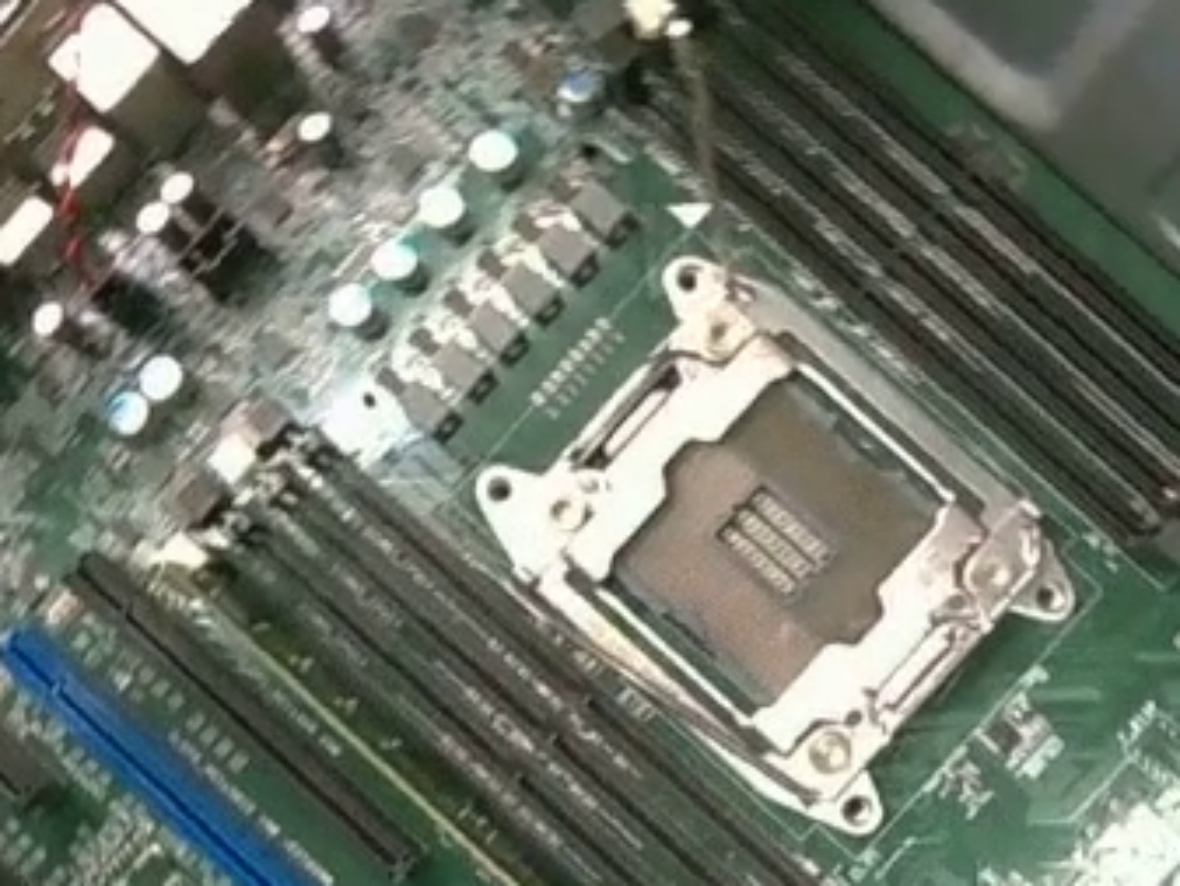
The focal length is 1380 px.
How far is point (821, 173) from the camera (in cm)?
27.0
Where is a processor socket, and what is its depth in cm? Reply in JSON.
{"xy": [758, 534], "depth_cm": 27.2}
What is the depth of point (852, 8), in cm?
27.5
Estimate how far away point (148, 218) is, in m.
0.270
